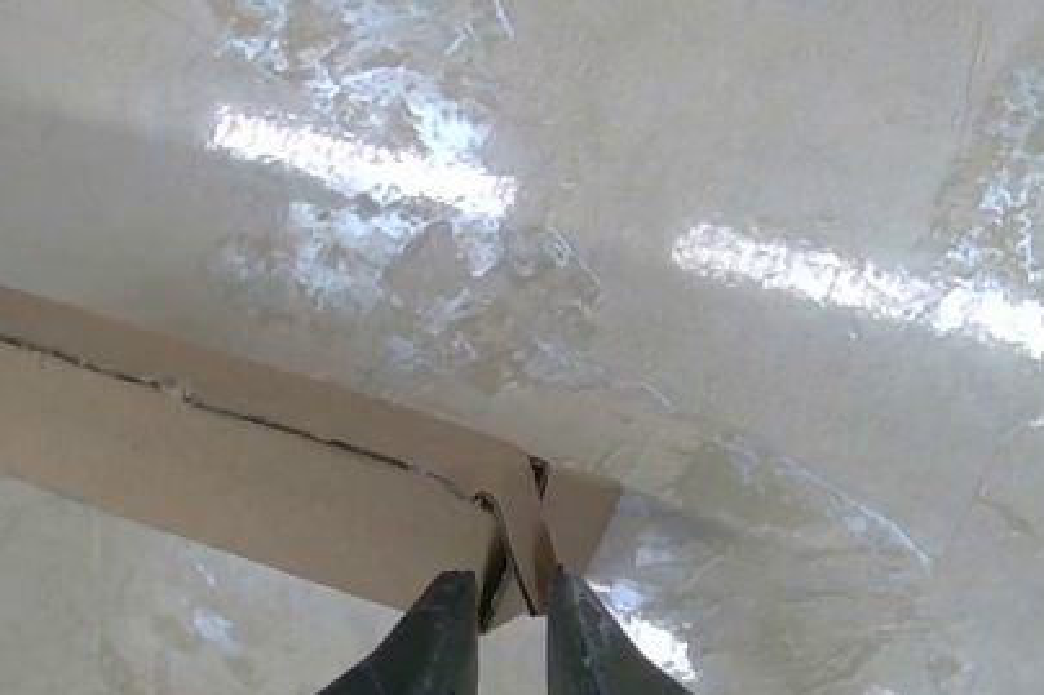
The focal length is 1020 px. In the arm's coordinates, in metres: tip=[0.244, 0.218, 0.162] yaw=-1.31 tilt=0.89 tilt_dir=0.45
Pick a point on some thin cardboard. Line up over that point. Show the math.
Thin cardboard: pixel (360, 494)
Going straight down, the gripper lands at: (531, 579)
Offset right in the picture ~ -0.031 m
Offset up in the picture ~ 0.013 m
Picture right, in the arm's axes = (cos(yaw), sin(yaw)) = (cos(-1.31), sin(-1.31)) = (0.258, -0.966)
Picture up, in the arm's axes = (-sin(yaw), cos(yaw)) = (0.966, 0.258)
Move = offset right * picture right + offset up * picture up = -0.031 * (0.258, -0.966) + 0.013 * (0.966, 0.258) = (0.005, 0.033) m
Target = tip + move = (0.244, 0.218) + (0.005, 0.033) = (0.249, 0.251) m
Length of the move = sqrt(0.005**2 + 0.033**2) = 0.033 m
Lined up before the move (within 0.02 m)? 0.033 >= 0.02, so no
